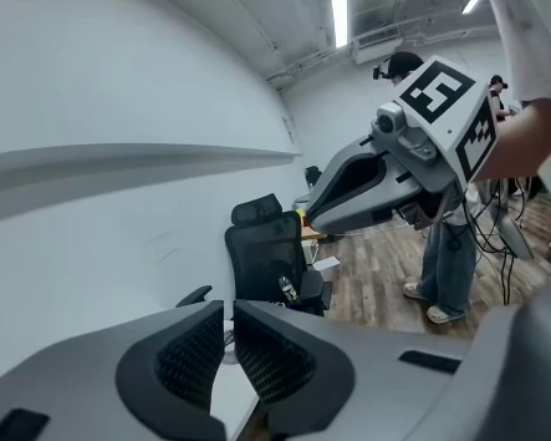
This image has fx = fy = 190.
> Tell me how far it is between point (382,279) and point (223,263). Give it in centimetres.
141.7
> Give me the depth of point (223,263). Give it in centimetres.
117.0
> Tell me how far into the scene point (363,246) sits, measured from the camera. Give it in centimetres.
236.8
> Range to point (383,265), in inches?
72.0
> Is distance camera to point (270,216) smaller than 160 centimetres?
Yes
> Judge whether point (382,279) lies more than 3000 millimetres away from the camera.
No
